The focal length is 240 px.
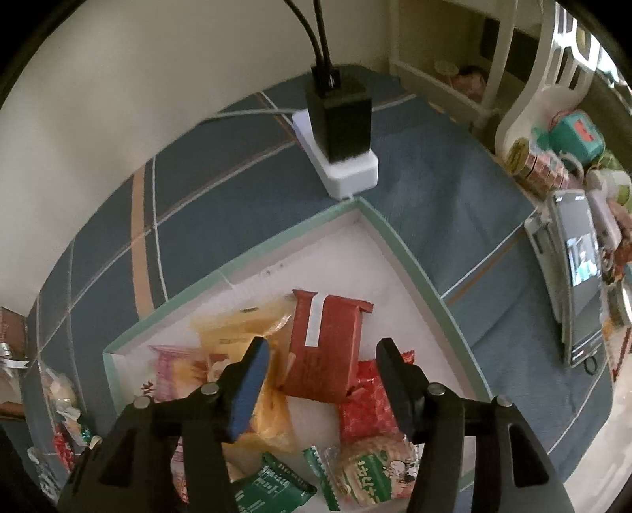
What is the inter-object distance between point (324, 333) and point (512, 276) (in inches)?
6.78

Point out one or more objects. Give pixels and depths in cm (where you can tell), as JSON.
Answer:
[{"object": "yellow pack", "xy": [237, 332], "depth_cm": 14.3}, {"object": "round cracker pack", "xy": [375, 470], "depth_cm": 11.1}, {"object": "green pack", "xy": [273, 489]}, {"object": "shiny red pack", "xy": [367, 410], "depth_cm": 14.2}, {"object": "phone", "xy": [581, 272]}]

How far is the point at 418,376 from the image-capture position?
0.080 metres

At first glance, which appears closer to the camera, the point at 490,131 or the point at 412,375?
the point at 412,375

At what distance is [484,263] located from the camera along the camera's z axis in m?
0.173

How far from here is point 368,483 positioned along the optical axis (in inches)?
4.29

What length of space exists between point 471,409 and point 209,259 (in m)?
0.222

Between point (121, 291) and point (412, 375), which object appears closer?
point (412, 375)

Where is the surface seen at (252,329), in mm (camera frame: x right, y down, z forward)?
(-42, 32, 146)

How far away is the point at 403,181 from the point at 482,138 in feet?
0.719

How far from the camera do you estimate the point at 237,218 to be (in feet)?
0.716

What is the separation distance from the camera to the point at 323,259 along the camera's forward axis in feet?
0.626

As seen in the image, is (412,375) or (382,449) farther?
(382,449)

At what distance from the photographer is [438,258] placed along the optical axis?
0.589 ft

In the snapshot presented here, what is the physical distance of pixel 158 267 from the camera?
0.706 feet

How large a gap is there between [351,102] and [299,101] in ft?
0.630

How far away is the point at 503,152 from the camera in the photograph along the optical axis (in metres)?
0.202

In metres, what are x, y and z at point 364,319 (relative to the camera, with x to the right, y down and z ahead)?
(0.033, 0.030, 0.173)
